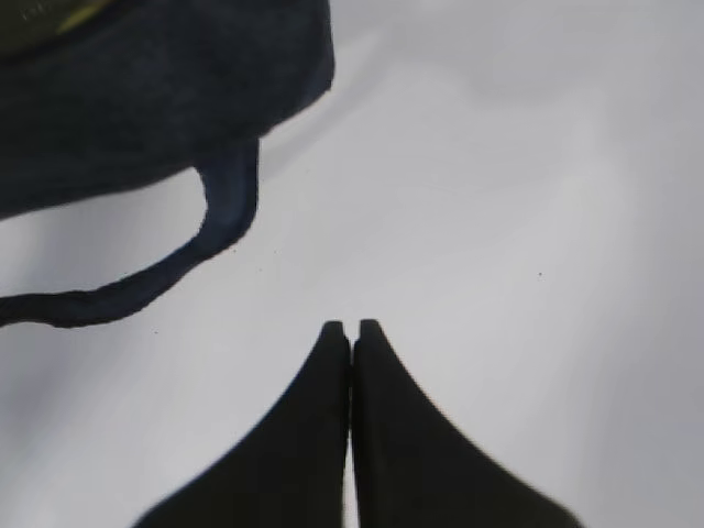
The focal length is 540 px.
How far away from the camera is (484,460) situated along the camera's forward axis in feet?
0.229

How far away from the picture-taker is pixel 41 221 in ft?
1.132

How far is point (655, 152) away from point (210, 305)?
298mm

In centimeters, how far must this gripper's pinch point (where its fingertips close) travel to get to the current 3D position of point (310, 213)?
22.8

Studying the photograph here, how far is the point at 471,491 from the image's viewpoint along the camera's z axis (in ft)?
0.203

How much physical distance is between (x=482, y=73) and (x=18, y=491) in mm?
387

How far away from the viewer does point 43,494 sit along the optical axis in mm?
325

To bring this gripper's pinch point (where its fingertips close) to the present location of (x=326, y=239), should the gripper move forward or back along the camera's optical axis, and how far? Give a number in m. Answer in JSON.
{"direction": "forward", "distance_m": 0.220}

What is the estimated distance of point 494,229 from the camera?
342 mm

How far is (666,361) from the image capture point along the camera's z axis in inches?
13.01

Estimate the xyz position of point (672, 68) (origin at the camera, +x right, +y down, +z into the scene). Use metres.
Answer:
(0.208, -0.115, 0.356)

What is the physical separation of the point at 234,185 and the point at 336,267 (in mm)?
84

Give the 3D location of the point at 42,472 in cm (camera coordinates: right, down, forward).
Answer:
(-18.8, 13.7, 32.6)

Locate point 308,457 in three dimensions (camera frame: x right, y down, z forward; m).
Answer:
(-0.006, 0.027, 0.070)

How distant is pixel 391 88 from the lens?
35.3 cm

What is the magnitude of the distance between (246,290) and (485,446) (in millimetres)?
173

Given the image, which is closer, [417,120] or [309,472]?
[309,472]

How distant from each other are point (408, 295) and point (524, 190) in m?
0.100

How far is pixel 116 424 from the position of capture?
1.078ft

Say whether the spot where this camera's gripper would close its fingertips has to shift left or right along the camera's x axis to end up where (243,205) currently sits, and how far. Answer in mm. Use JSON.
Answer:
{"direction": "left", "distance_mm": 70}

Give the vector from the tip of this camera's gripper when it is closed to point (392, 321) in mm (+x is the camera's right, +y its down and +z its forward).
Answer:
(24, 23, 214)

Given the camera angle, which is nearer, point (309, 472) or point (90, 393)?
point (309, 472)

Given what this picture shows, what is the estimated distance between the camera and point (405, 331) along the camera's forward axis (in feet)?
1.097

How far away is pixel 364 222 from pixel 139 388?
172 millimetres
